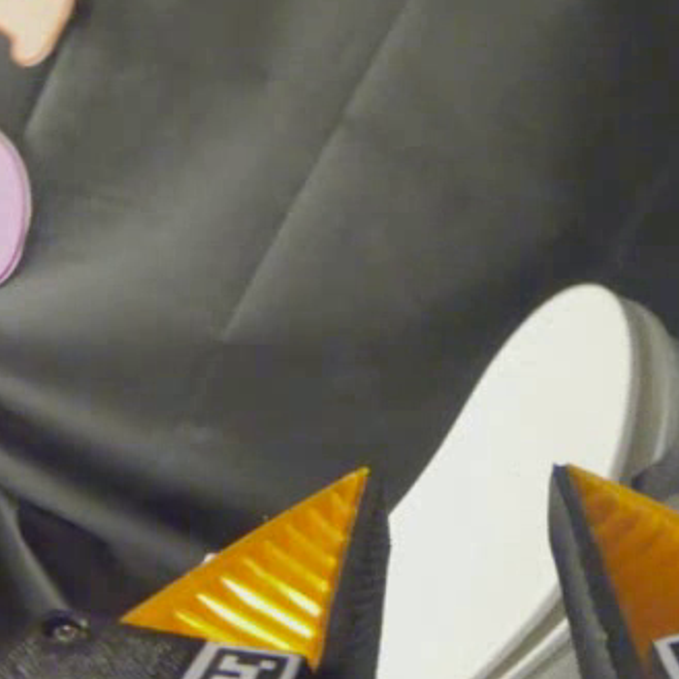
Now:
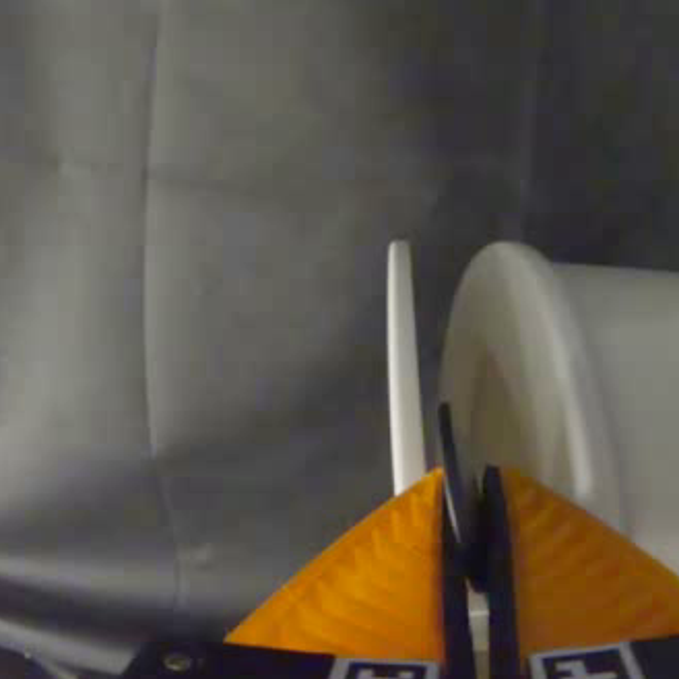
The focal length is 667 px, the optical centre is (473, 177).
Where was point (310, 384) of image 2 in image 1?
[391, 332]
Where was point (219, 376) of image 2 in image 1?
[310, 295]
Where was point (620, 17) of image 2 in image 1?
out of view
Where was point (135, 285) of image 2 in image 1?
[281, 201]
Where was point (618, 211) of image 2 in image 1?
[674, 283]
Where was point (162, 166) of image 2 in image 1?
[356, 120]
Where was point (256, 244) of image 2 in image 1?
[401, 207]
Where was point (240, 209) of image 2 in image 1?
[402, 176]
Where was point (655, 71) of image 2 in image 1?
out of view
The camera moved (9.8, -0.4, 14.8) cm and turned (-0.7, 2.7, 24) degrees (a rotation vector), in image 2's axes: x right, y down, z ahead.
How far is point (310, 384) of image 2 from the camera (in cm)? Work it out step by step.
Same point in image 1: (391, 332)
Lens distortion: too large to triangulate
Estimated depth ≈ 57.5 cm
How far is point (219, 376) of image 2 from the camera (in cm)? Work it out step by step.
Same point in image 1: (310, 295)
Lens distortion: too large to triangulate
Estimated depth ≈ 56.6 cm
